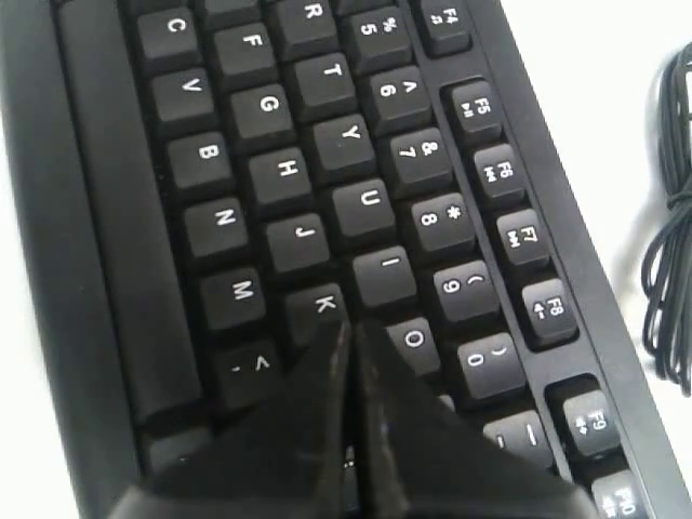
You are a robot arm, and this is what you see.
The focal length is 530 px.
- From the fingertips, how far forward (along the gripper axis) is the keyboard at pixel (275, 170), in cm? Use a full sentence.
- The keyboard at pixel (275, 170) lies ahead of the gripper tips, along the gripper axis, by 3.7cm.
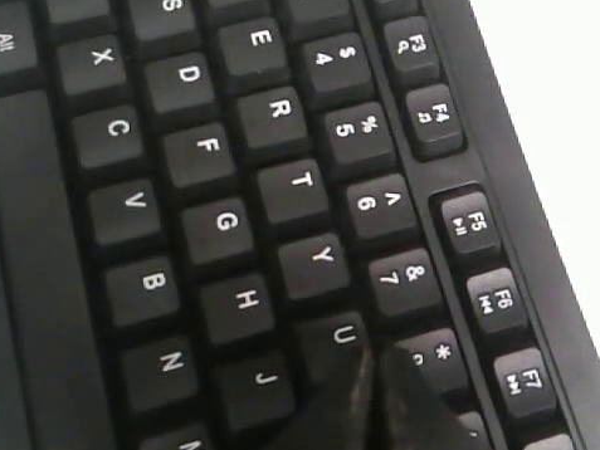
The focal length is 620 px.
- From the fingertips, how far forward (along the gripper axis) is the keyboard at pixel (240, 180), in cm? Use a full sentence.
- The keyboard at pixel (240, 180) lies ahead of the gripper tips, along the gripper axis, by 4.3cm.
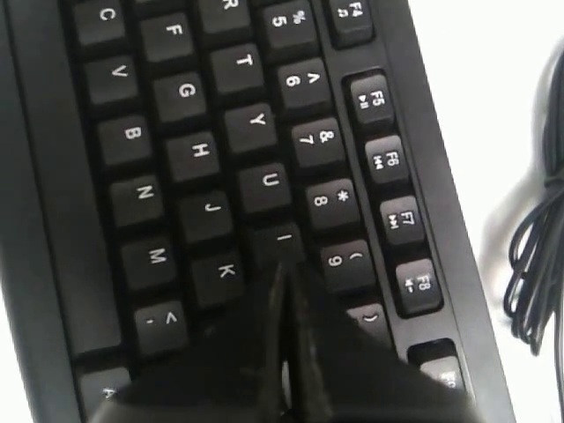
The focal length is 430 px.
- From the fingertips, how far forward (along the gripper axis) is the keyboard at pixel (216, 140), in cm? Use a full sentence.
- The keyboard at pixel (216, 140) lies ahead of the gripper tips, along the gripper axis, by 3.0cm.
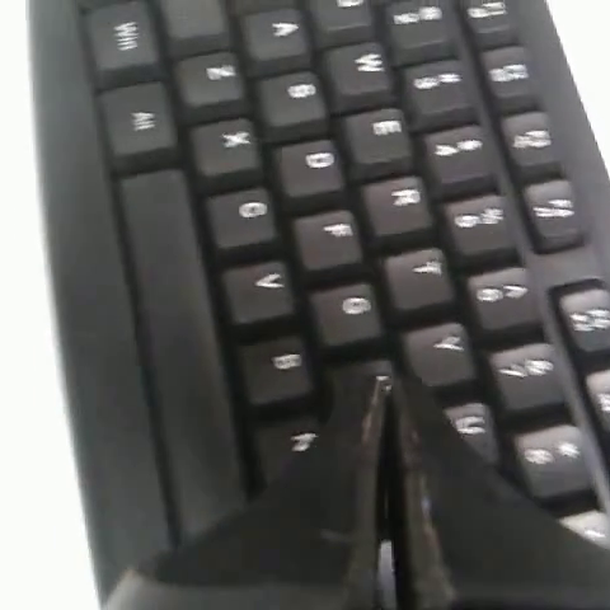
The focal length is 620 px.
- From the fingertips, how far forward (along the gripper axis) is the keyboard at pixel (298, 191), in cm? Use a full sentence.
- The keyboard at pixel (298, 191) lies ahead of the gripper tips, along the gripper axis, by 5.2cm.
